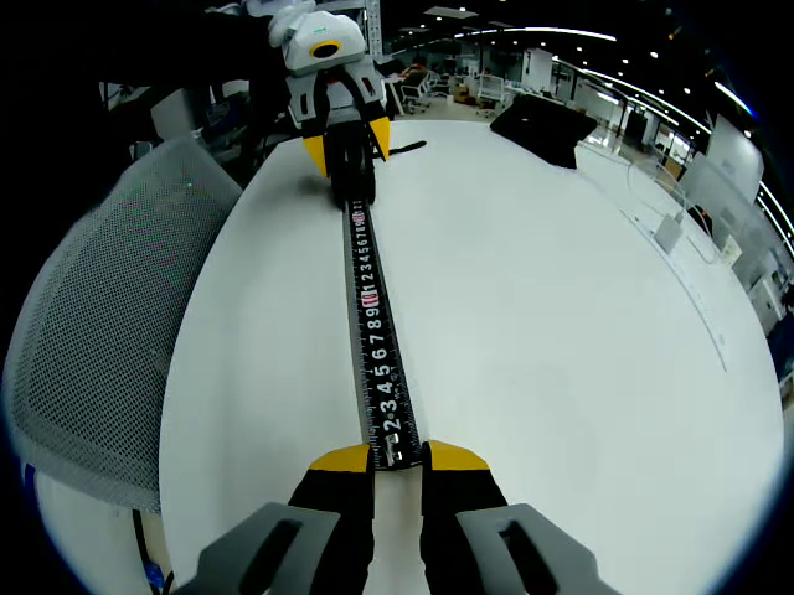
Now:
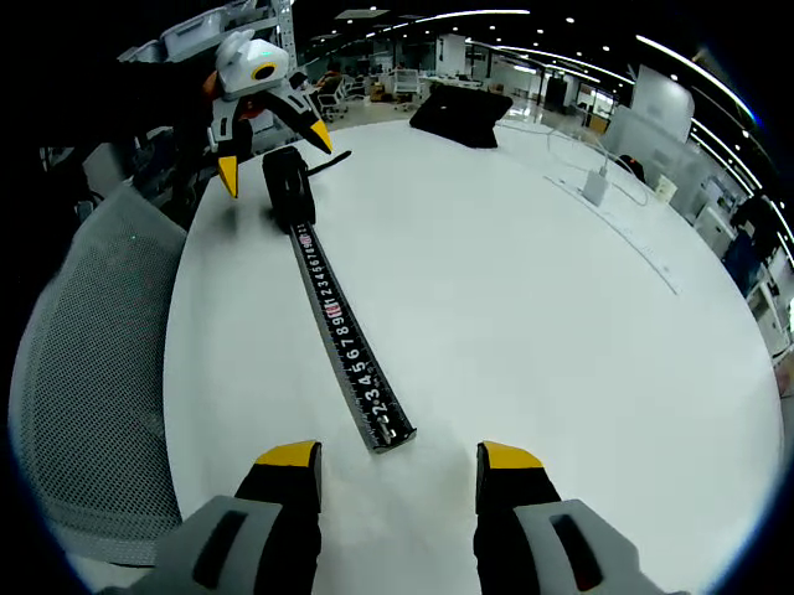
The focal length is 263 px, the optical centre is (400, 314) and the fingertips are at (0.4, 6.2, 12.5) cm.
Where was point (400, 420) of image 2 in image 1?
[411, 445]
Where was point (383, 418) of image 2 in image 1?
[393, 436]
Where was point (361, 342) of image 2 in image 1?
[392, 342]
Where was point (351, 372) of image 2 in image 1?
[372, 375]
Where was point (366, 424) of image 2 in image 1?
[372, 439]
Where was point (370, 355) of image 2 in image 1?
[398, 359]
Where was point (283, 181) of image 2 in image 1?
[342, 151]
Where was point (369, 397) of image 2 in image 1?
[384, 408]
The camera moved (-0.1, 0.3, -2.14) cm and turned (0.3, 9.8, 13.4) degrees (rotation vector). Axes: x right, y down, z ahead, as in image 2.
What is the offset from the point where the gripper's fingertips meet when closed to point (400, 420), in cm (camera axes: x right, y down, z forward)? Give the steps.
Match in image 1: (411, 445)
Lens distortion: too large to triangulate
Estimated depth ≈ 13.9 cm
Right of the camera ≈ 0.0 cm
Down from the camera ≈ 6.0 cm
Offset = (right, down, depth) − fingertips = (0.0, 6.0, 13.9) − (0.4, 6.2, 12.5) = (-0.4, -0.2, 1.4) cm
Between the fingers? maybe
